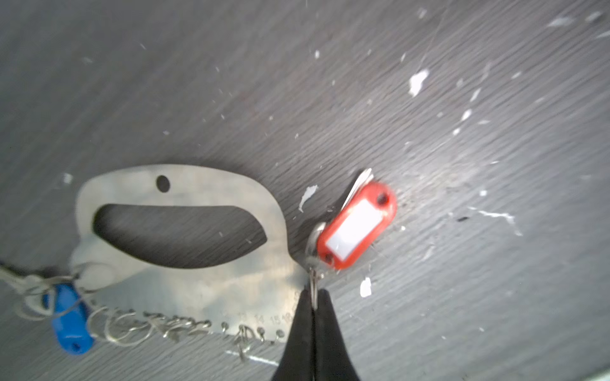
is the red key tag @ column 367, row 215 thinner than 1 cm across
Nope
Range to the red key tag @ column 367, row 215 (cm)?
10.9 cm
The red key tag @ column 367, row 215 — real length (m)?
0.051 m
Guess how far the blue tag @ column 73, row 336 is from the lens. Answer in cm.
12.6 cm
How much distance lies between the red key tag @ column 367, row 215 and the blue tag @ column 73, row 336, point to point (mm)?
184 mm
